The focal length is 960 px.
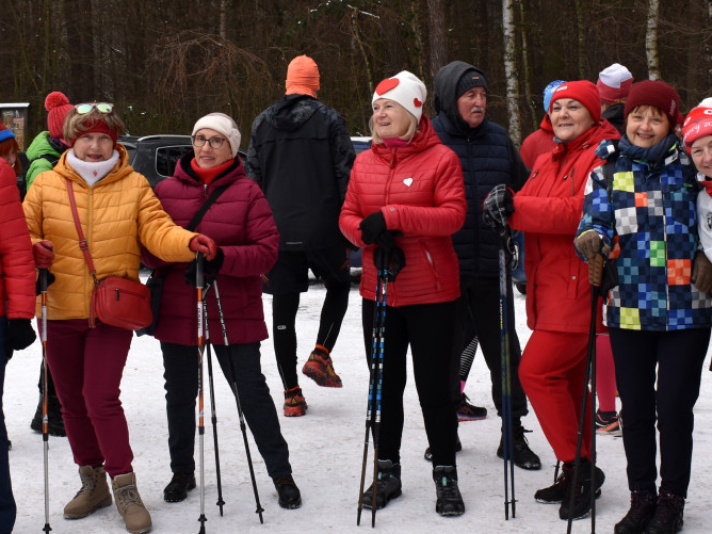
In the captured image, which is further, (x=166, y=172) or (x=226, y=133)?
(x=166, y=172)

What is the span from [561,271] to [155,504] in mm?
2259

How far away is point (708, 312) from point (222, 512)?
2.35 m

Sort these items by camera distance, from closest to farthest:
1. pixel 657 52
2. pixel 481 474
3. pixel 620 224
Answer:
1. pixel 620 224
2. pixel 481 474
3. pixel 657 52

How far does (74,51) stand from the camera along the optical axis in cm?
2532

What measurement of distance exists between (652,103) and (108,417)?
9.10ft

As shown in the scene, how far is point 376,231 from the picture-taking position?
434 centimetres

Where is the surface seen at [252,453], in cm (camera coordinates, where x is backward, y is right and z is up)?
(-550, -60, -107)

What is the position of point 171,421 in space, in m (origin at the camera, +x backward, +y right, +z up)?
(-4.76, -0.92, -0.77)

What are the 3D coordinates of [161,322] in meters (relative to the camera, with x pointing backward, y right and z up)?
(-4.63, -0.94, -0.27)

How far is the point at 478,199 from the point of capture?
16.9 feet

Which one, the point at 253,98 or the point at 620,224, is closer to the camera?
the point at 620,224

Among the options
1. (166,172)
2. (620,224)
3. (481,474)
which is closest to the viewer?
(620,224)

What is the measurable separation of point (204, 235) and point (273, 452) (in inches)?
43.8

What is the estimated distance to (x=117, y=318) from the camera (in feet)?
13.8

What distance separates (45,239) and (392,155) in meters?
1.67

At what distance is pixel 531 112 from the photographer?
18935 millimetres

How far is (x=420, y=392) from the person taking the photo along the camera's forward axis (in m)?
4.61

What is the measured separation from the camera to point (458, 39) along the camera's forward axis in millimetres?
20578

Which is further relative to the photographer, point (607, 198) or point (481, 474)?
point (481, 474)

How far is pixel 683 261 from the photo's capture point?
405 centimetres

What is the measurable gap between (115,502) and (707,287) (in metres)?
2.82

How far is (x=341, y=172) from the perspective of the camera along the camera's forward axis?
6.08 m
